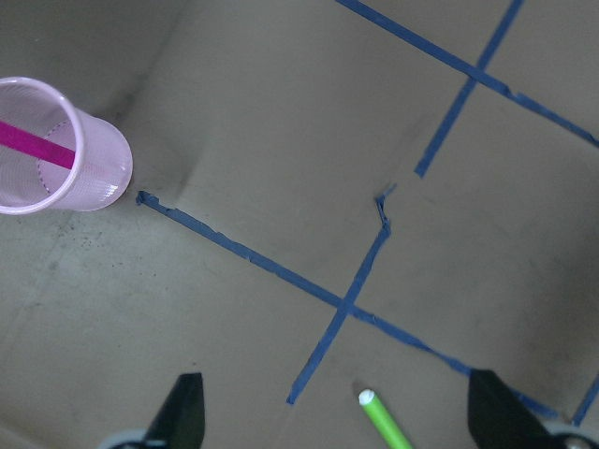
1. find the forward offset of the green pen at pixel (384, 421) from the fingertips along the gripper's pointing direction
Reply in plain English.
For the fingertips to be even with the green pen at pixel (384, 421), the arm must advance 21 cm.
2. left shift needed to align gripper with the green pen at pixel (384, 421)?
Nope
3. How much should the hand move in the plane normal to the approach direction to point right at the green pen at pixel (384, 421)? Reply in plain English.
The alignment correction needed for the green pen at pixel (384, 421) in the gripper frame is 6 cm to the right and 13 cm down.
